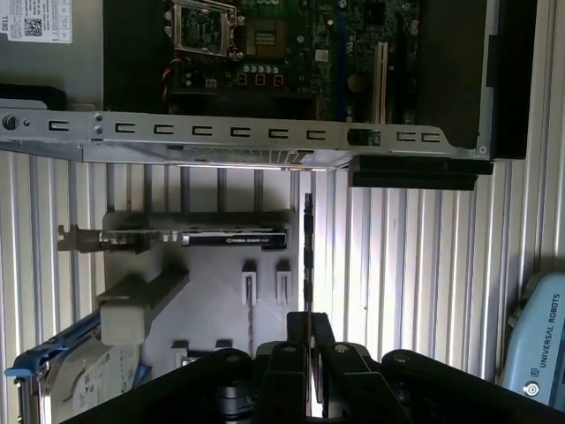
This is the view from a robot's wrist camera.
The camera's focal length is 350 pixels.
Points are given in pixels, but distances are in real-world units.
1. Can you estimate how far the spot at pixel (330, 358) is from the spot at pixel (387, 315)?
About 0.305m
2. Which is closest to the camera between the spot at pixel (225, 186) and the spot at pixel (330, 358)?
The spot at pixel (330, 358)
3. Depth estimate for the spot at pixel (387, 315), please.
About 0.389m
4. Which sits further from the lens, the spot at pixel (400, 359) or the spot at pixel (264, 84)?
The spot at pixel (264, 84)
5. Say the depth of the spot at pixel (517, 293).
About 0.394m
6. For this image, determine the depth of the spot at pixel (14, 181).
About 0.360m
